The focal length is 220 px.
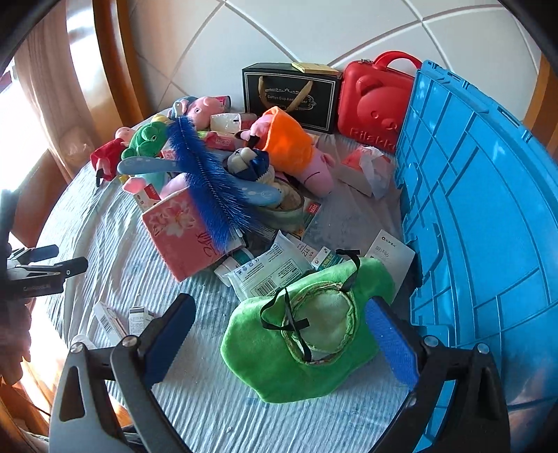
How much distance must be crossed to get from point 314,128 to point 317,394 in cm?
63.3

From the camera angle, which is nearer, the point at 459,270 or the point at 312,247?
the point at 459,270

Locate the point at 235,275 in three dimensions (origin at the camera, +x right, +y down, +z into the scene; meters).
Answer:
(-0.059, 0.054, 0.288)

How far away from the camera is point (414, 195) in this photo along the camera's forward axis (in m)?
0.259

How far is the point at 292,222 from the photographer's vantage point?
0.335 meters

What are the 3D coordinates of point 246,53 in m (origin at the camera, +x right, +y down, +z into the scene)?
(-0.110, -0.613, 0.525)

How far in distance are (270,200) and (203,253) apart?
0.122 meters

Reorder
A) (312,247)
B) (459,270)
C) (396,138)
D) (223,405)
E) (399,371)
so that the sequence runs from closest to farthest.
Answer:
1. (399,371)
2. (459,270)
3. (223,405)
4. (312,247)
5. (396,138)

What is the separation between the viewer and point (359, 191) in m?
0.433

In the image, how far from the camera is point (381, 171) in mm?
396

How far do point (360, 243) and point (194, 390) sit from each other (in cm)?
36.2

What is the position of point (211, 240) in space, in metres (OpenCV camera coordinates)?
(-0.097, 0.006, 0.300)

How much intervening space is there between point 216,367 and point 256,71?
0.686 metres

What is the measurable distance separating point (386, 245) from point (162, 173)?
1.349 ft

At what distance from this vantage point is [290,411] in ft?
0.721

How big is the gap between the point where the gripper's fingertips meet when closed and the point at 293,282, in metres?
0.170

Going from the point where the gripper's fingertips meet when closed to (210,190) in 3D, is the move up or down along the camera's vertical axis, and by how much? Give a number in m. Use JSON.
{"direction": "up", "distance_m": 0.099}

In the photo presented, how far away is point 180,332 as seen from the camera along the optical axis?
0.295ft

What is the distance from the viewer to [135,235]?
1.226ft

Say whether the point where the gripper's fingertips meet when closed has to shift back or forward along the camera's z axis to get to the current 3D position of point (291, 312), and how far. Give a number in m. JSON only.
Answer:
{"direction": "forward", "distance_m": 0.088}

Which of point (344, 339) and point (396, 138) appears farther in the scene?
point (396, 138)

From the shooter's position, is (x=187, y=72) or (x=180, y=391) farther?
(x=187, y=72)

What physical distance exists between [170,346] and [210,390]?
232mm

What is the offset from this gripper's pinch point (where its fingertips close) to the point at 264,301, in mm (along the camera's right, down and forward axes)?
(-17, 38, 107)

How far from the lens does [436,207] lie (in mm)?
199

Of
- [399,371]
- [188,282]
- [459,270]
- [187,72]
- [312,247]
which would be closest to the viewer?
[399,371]

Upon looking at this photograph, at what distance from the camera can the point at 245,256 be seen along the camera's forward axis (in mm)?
316
